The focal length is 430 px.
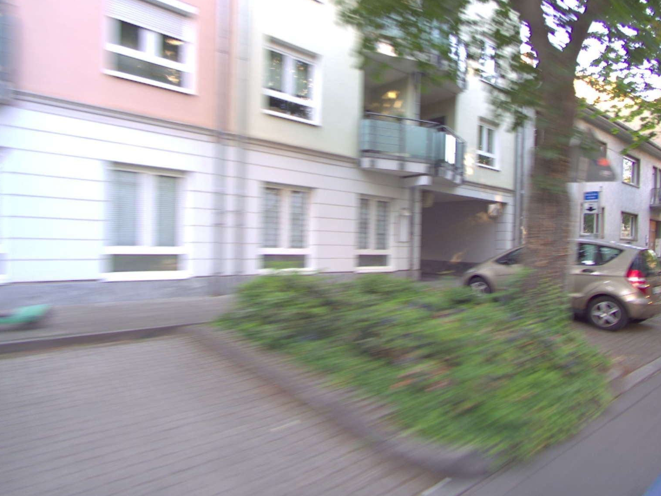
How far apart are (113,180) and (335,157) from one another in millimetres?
4963

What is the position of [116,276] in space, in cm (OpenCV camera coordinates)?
(-379, 48, 772)

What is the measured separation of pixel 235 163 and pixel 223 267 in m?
2.07

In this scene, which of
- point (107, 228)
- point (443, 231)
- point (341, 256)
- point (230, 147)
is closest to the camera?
point (107, 228)

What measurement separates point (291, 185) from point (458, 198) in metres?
9.62

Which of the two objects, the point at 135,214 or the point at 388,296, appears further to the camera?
the point at 135,214

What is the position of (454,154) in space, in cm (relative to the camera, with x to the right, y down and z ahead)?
(360, -260, 1243)

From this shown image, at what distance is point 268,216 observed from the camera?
9673 millimetres

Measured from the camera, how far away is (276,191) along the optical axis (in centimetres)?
981

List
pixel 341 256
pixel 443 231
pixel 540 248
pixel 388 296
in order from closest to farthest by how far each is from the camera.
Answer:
pixel 540 248 → pixel 388 296 → pixel 341 256 → pixel 443 231

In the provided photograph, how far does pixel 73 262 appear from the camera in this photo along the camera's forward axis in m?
7.18

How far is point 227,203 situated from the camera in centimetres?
883

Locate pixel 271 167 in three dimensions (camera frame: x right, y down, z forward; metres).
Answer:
(-1.30, -1.68, 9.42)

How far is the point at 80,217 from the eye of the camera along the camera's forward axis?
285 inches

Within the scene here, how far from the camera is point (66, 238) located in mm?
7105

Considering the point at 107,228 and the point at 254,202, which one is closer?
the point at 107,228

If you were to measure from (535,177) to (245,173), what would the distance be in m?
6.01

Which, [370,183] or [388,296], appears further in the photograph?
[370,183]

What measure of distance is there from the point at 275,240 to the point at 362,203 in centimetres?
283

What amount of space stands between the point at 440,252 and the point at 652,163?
1824 cm

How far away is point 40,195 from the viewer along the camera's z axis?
22.5 feet

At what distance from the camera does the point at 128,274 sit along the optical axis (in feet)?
25.8

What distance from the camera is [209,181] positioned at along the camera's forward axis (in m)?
8.58
